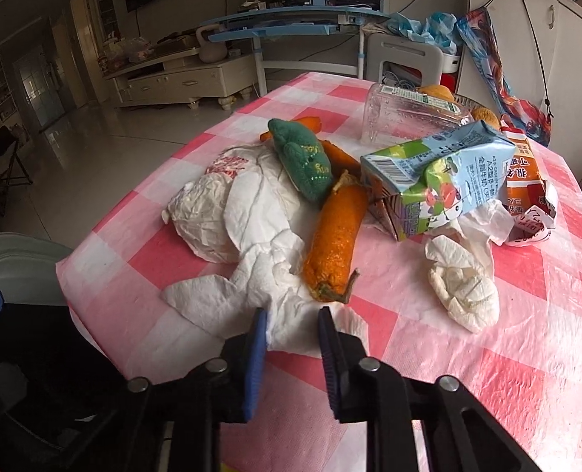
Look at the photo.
estimated depth of the flat white paper napkin located at 242,294 ... 12 cm
the balled tissue located at 463,289/the crumpled white paper wrapper located at 203,217 closer to camera ... The balled tissue
depth at the creased milk carton located at 434,180 ... 13 cm
far object point 166,348 vs point 380,283 ... Point 380,283
